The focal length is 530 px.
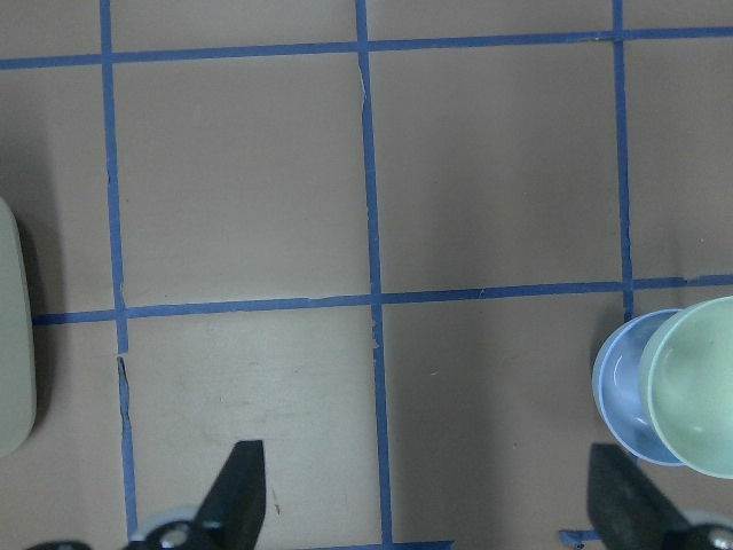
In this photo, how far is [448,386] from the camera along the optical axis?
510 millimetres

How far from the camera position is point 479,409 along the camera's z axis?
1.674 ft

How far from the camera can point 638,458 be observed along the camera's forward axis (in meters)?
0.512

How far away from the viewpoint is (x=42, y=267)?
1.659 ft

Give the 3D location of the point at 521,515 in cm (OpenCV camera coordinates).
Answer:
(14.7, 22.9, 51.2)

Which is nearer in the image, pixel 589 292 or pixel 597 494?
pixel 597 494

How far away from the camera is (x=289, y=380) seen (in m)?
0.508

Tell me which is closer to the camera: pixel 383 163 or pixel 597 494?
pixel 597 494

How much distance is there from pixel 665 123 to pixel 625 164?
0.055 m

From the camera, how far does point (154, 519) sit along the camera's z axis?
0.509 meters

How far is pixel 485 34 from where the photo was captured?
50.5cm

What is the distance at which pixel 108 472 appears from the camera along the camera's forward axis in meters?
0.509

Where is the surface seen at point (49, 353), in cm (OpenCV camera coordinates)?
(-30.5, 7.3, 50.7)

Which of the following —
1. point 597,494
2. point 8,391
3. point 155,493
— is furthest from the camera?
point 155,493

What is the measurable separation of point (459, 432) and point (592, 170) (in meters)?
0.282

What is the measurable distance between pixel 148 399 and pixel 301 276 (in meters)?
0.188

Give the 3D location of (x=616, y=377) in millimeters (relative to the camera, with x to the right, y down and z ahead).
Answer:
(222, 90, 477)

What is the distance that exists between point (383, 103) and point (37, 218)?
1.139 ft

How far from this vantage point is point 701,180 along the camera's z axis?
508 mm

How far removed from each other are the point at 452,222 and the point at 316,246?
5.20 inches

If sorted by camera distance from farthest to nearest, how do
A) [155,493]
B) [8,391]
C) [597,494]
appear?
[155,493] > [8,391] > [597,494]

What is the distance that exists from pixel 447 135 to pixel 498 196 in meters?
0.076
